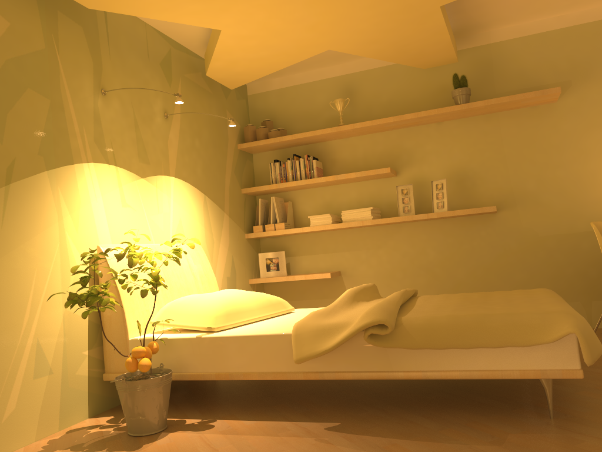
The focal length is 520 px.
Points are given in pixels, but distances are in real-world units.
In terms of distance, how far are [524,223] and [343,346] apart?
2425mm

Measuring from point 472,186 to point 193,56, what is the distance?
2.45m

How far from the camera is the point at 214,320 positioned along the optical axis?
106 inches

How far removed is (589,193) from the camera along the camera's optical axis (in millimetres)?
3928

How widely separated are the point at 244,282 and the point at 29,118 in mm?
2354

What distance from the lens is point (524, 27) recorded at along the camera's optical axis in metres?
4.12

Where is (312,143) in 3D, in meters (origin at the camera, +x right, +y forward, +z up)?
(0.10, 4.69, 0.74)

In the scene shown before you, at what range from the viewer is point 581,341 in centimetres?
189

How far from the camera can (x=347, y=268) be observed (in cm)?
457

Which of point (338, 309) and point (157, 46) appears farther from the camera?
point (157, 46)

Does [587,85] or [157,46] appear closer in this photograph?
[157,46]

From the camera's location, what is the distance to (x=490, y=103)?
390cm

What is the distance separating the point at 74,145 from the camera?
2.80m

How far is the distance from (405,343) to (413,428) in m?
0.34

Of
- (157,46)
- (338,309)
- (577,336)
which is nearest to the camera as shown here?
(577,336)

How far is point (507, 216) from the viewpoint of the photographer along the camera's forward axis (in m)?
4.13

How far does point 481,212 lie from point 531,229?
48cm

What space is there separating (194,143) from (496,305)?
2516 mm

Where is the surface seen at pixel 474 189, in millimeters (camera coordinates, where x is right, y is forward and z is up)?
(1400, 4217, 297)

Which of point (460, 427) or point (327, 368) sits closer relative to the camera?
point (460, 427)

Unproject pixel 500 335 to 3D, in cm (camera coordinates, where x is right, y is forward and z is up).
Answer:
(78, 204, -43)

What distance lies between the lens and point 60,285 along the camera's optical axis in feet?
8.55

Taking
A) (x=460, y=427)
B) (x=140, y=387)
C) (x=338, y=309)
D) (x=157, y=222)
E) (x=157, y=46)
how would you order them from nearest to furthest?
(x=460, y=427) < (x=140, y=387) < (x=338, y=309) < (x=157, y=222) < (x=157, y=46)
